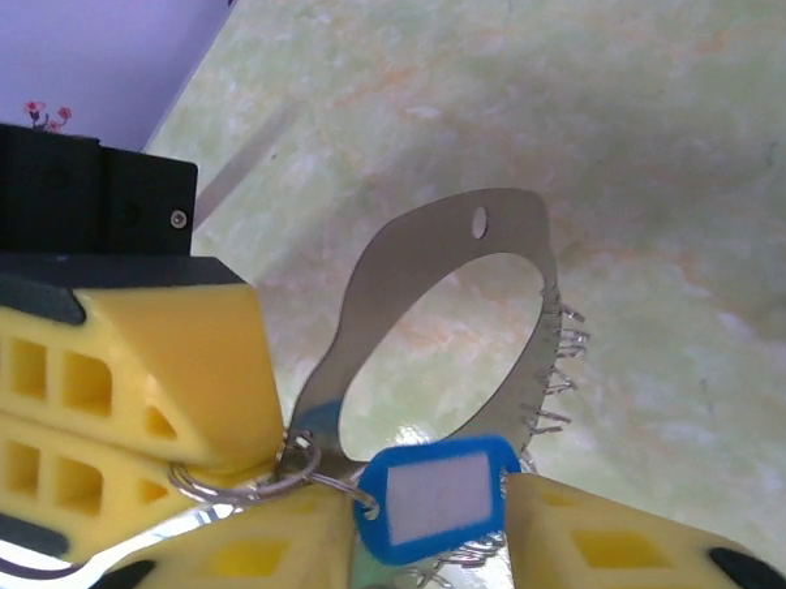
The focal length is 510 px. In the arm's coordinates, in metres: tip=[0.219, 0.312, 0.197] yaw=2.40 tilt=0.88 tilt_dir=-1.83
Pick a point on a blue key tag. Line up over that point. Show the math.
Blue key tag: pixel (436, 490)
Where the gripper would land: (430, 500)
Offset right in the picture ≈ 0.006 m
Offset up in the picture ≈ 0.002 m
Picture right, in the arm's axes = (cos(yaw), sin(yaw)) = (cos(2.40), sin(2.40)) = (-0.737, 0.675)
Picture up, in the arm's axes = (-sin(yaw), cos(yaw)) = (-0.675, -0.737)
Move = offset right × picture right + offset up × picture up = 0.006 × (-0.737, 0.675) + 0.002 × (-0.675, -0.737) = (-0.006, 0.003) m
New position = tip + move = (0.219, 0.312) + (-0.006, 0.003) = (0.213, 0.315) m
Length of the move = √((-0.006)² + 0.003²) = 0.007 m
Lined up before the move (within 0.02 m)? 0.007 < 0.02, so yes
